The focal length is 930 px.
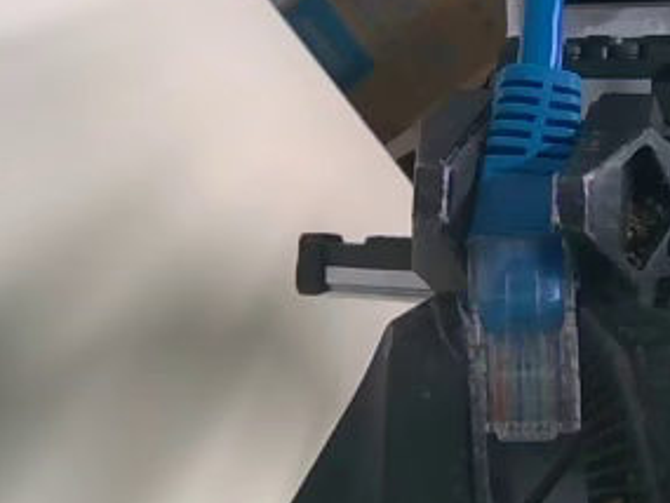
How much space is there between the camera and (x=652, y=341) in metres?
0.08

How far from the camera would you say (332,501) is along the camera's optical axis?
0.07 m

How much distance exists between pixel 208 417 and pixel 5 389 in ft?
0.27

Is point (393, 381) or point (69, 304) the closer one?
point (393, 381)

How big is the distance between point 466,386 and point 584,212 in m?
0.03

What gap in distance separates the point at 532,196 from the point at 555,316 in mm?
15

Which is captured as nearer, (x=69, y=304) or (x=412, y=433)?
(x=412, y=433)

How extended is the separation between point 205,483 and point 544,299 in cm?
24.1

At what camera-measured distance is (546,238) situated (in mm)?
96

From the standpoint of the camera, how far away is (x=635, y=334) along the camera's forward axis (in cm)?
8.2

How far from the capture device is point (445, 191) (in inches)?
3.94

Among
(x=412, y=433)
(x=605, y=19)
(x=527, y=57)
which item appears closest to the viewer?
(x=412, y=433)

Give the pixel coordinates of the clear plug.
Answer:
(525,353)

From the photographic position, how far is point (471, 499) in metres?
0.07

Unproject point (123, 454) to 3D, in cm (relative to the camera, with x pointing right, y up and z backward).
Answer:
(-6.3, -6.1, -28.9)

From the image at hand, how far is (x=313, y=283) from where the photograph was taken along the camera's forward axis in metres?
0.22

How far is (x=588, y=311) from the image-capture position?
88mm

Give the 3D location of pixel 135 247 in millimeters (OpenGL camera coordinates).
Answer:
(-75, 1, -368)
